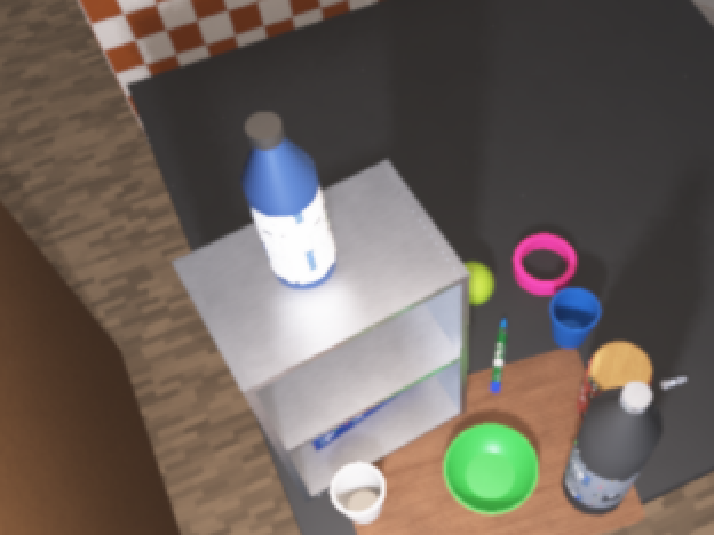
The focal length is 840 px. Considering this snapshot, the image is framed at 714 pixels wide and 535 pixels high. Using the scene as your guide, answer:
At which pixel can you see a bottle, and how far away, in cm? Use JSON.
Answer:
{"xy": [612, 449], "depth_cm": 88.2}

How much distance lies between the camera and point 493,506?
108.7 cm

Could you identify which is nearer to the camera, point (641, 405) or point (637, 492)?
point (641, 405)

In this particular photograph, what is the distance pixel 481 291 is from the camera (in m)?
1.228

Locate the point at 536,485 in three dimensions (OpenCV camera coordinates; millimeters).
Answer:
(245, 299, 1110)

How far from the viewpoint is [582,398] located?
1.110 meters

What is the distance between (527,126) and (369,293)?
0.699m

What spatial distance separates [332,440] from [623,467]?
1.386 feet

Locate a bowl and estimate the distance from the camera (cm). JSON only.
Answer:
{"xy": [490, 469], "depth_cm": 112.5}

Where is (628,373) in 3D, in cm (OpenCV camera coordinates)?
(34.6, 13.5, 103.8)

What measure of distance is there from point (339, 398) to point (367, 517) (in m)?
0.184

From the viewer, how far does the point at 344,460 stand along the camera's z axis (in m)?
1.150

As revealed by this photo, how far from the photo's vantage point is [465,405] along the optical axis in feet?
3.794

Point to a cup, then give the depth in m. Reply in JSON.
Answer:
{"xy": [358, 492], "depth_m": 1.129}

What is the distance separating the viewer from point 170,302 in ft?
7.566

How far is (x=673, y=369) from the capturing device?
118.0 cm

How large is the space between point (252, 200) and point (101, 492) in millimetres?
921

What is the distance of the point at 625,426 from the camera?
86.1 centimetres
